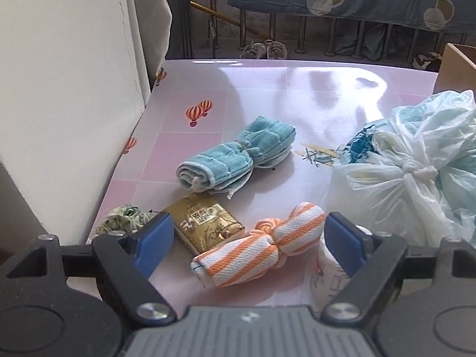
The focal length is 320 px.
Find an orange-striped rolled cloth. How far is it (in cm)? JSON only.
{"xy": [263, 250], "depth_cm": 26.3}
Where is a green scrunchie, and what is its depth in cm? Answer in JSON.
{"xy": [121, 220], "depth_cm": 30.3}
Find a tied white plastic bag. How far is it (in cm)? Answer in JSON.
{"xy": [418, 176], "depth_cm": 26.7}
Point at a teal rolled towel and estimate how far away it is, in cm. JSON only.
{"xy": [237, 159], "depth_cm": 35.7}
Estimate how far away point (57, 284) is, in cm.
6.2
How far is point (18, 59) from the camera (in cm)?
21.3
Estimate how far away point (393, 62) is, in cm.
154.6
